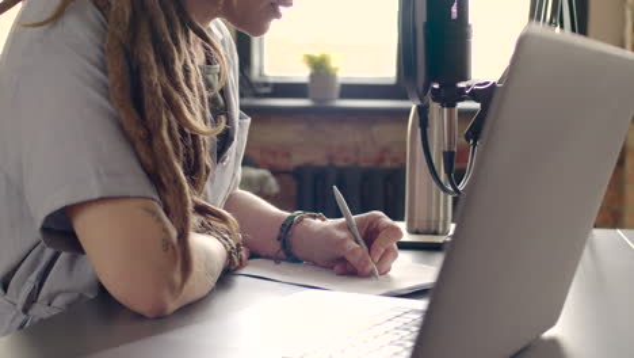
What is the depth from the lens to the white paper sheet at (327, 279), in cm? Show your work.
Edge pixels: (236, 273), (437, 275)
Actual size across the view ~ 26.4 cm
Size in the image = sqrt((437 - 236)**2 + (275 - 273)**2) = 201 px
Focal length ~ 750 px
Depth = focal length * actual size / size in the image = 750 * 26.4 / 201 = 98.5 cm
